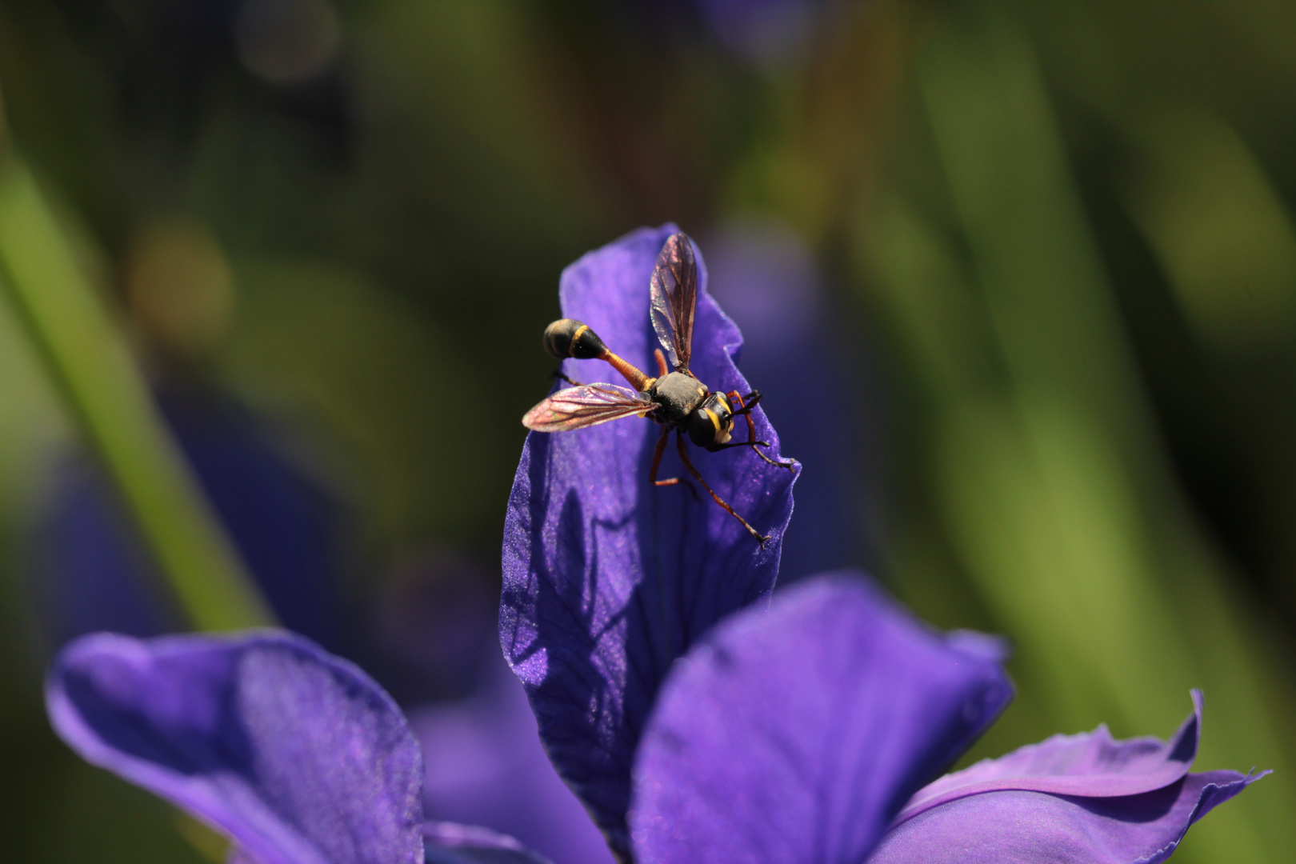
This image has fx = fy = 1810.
(1) Depth reading at the wasp-like fly? (Unit: meters)
Solution: 0.108 m
(2) Let me know the length of the wasp-like fly. (Unit: meters)
Solution: 0.017 m
